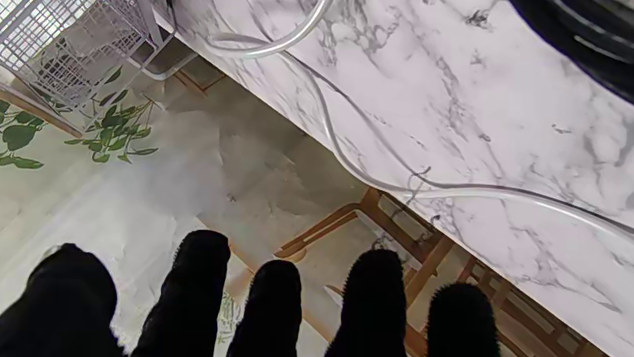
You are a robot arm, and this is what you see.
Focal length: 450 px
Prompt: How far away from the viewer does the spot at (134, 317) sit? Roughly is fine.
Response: 64 cm

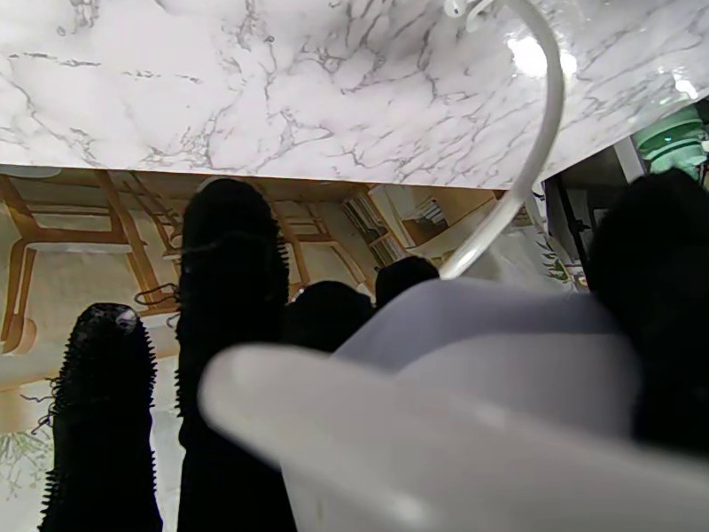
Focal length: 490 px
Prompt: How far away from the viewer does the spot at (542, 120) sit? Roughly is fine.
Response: 55 cm

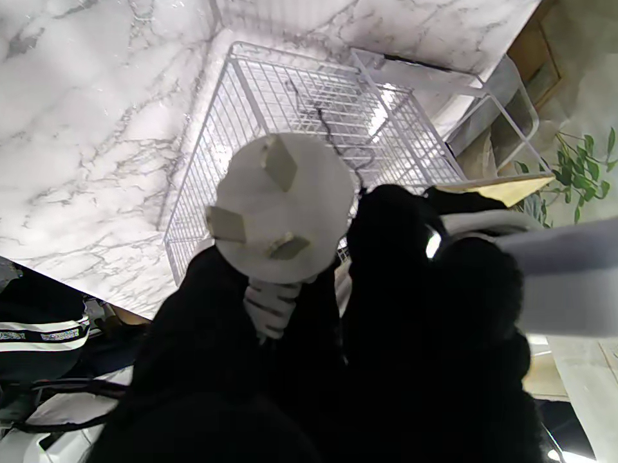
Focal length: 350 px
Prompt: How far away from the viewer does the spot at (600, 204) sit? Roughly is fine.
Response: 64 cm

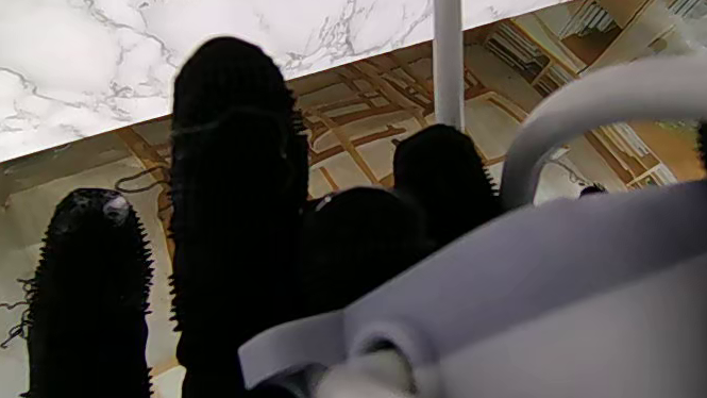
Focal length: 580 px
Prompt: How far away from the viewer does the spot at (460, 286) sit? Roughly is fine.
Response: 8 cm

